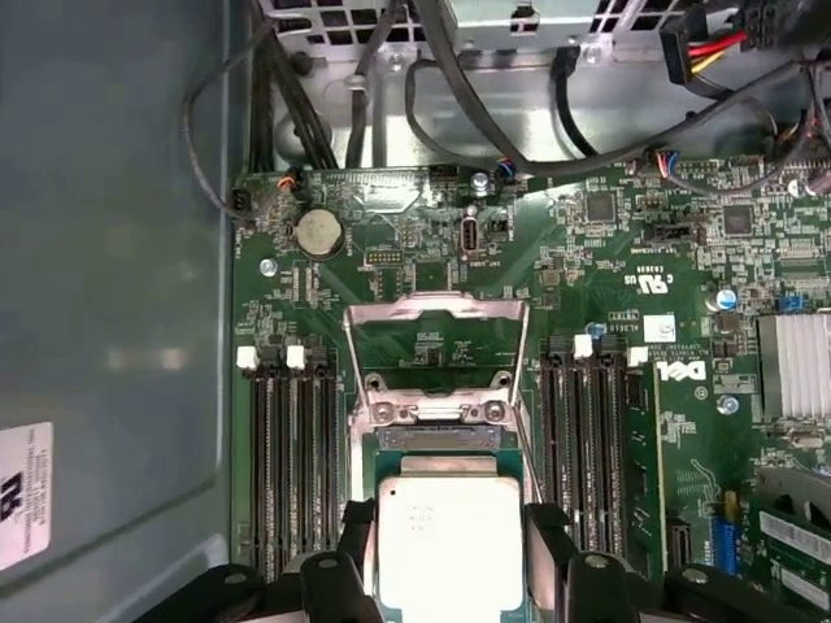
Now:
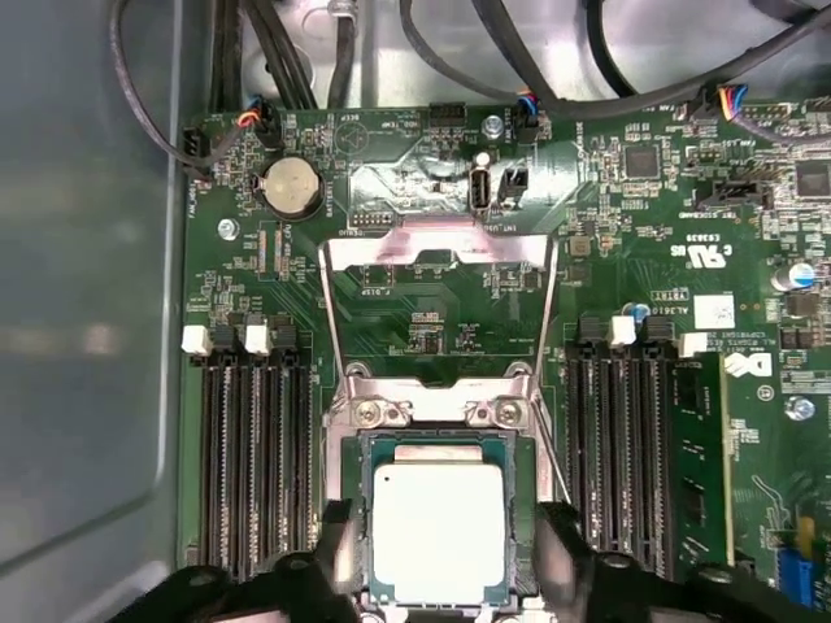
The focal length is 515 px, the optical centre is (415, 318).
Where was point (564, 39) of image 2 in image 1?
[538, 106]
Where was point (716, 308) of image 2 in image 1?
[660, 325]
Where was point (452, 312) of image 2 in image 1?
[449, 331]
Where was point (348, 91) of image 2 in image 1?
[362, 149]
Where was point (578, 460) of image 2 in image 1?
[551, 448]
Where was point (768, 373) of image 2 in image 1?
[702, 377]
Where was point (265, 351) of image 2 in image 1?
[302, 366]
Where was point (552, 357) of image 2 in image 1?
[530, 367]
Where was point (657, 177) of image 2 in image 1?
[613, 220]
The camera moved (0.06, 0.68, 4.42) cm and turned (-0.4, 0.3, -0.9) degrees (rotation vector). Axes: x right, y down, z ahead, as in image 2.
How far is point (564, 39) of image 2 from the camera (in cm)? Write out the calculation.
In image 1: (538, 106)
Lens distortion: small
With the camera's turn undone = (538, 106) rotated by (0.4, -0.3, 0.9) degrees = (539, 104)
Shift in y = 104 - 39 = 65 px
Pixels from centre = 104 - 318 = -214 px
Depth = (focal length × move down - pixels from centre × move ahead) / shift = (515 × 0.68 - (-214) × 4.42) / 65 = (350.2 - (-945.88)) / 65 = 1296.08 / 65 = 19.9 cm
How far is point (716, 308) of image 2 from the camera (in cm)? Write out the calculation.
In image 1: (660, 325)
Lens distortion: small
With the camera's turn undone = (660, 325) rotated by (0.4, -0.3, 0.9) degrees = (657, 325)
Shift in x = 657 - 716 = -59 px
Pixels from centre = 657 - 415 = 242 px
Depth = (focal length × move right - pixels from centre × move ahead) / shift = (515 × 0.06 - 242 × 4.42) / (-59) = (30.9 - 1069.64) / (-59) = -1038.74 / (-59) = 17.6 cm
